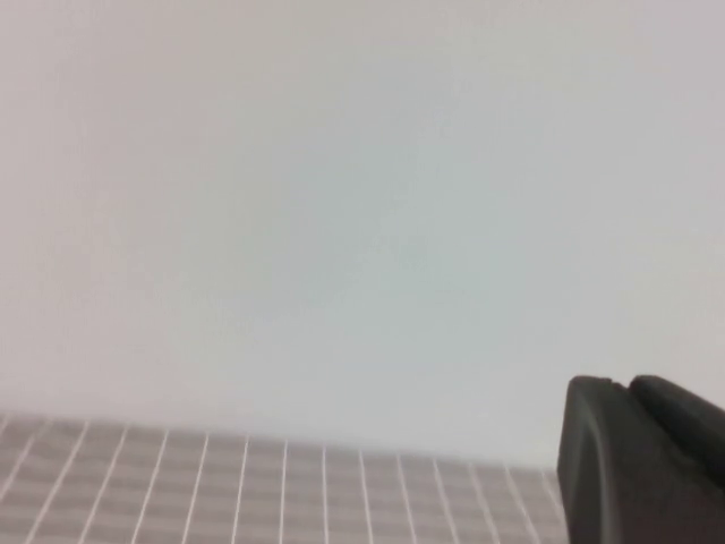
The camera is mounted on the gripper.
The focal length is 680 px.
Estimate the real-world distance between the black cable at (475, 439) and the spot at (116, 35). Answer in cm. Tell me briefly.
I can't tell, because I don't see any black cable.
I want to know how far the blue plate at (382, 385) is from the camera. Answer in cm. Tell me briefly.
I don't see a blue plate.
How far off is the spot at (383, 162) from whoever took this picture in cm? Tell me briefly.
The spot at (383, 162) appears at a camera distance of 74.3 centimeters.
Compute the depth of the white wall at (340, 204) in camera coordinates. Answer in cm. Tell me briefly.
Relative to the camera, the white wall at (340, 204) sits at a depth of 75.8 centimeters.
